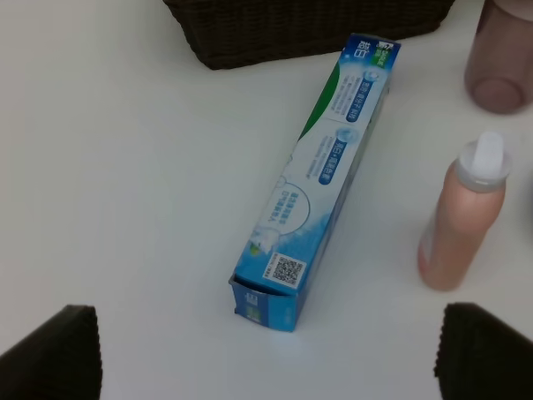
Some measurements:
Robot, is the pink bottle at column 471, row 200 under 0.1 m from your finger tips? True or false?
False
Relative to where the hand is now, is the dark basket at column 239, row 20 left or right?
Left
how far do I still have to push forward to be even with the dark basket
Answer in meters. Roughly is fine.
0.37 m
Could you estimate how far the toothpaste box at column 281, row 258 is from the fingertips of the gripper? Answer in meters. Roughly is fine.
0.19 m
What vertical correction in the tool frame aligns the tool tip with the dark basket? Answer in meters. Roughly is fine.
0.03 m up
